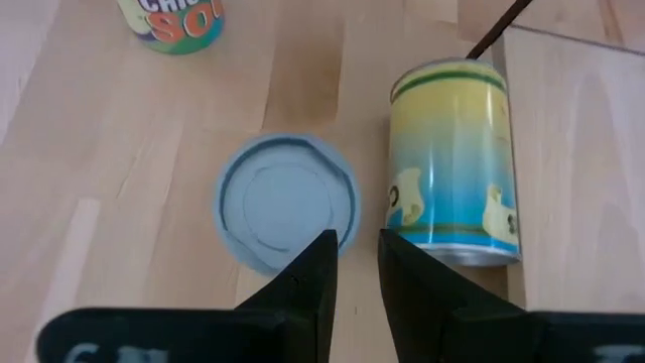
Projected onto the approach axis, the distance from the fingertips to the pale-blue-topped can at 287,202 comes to 0.04 m.
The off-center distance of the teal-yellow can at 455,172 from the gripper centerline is 0.05 m to the right.
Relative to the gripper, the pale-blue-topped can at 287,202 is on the left.
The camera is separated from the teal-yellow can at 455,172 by 0.15 m.
